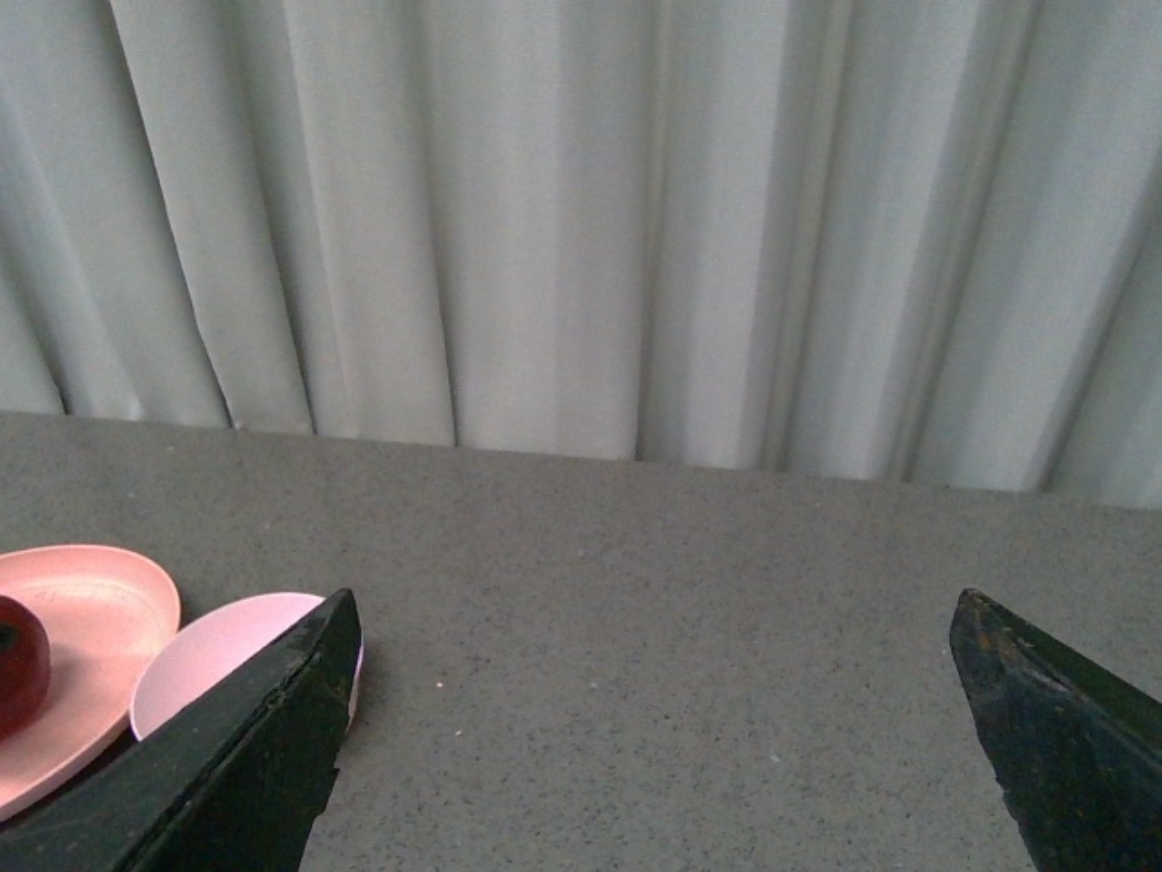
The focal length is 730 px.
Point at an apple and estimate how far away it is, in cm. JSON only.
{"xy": [26, 667], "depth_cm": 39.8}
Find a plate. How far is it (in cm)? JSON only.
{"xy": [106, 604], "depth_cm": 49.8}
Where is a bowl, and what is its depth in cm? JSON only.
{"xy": [236, 631], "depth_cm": 43.6}
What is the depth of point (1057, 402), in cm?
62.0
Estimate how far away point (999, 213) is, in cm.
58.6
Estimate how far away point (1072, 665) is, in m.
0.081
